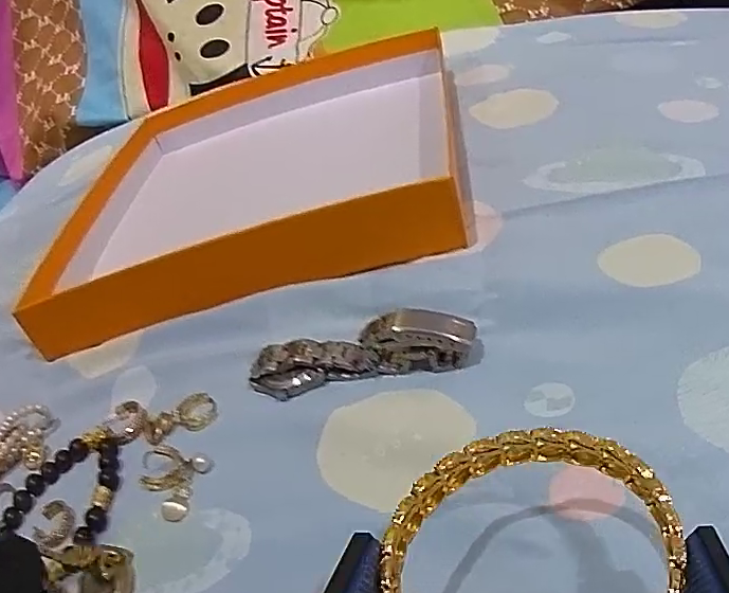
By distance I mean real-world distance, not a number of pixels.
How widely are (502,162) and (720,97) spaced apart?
12.3 cm

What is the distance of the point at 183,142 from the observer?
0.441m

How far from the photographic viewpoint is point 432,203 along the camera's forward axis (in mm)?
239

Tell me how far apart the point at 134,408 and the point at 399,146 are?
0.183 meters

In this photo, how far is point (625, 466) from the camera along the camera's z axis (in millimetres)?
123

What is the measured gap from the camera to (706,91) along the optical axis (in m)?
0.299

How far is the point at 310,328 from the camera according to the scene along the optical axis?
0.782ft

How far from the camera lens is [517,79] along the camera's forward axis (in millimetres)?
366

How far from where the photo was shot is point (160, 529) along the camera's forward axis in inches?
7.61

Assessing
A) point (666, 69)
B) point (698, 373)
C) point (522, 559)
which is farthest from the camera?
point (666, 69)

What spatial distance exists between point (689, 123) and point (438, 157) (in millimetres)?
121

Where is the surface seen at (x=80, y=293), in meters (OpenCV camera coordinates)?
(-0.125, -0.005, 0.268)

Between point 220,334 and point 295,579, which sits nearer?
point 295,579

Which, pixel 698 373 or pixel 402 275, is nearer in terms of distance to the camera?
pixel 698 373

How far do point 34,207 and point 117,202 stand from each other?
169 mm

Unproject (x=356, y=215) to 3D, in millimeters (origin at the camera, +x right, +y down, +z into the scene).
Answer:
(-4, -30, 243)

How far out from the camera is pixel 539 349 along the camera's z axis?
196 mm

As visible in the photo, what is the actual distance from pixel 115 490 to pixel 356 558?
0.141 metres

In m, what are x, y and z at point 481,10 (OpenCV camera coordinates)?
(0.088, -0.249, 0.525)

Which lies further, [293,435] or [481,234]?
[481,234]

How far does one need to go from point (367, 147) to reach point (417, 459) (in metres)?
0.208

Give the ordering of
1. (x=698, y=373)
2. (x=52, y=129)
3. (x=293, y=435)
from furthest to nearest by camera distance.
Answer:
(x=52, y=129)
(x=293, y=435)
(x=698, y=373)

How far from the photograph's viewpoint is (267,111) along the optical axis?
1.402ft
